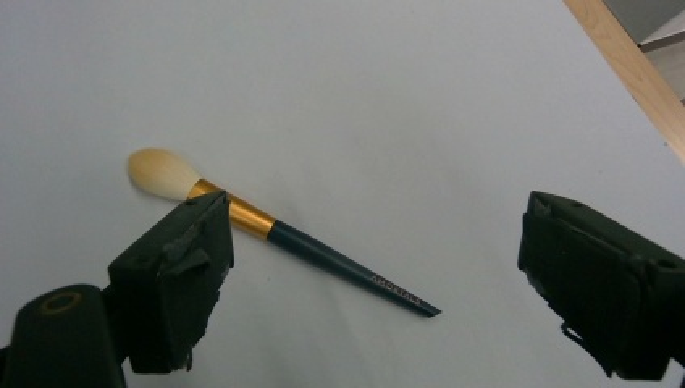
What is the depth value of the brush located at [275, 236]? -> 7.2 in
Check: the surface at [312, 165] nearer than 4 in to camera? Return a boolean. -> false
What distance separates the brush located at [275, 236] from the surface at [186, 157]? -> 2.7 in
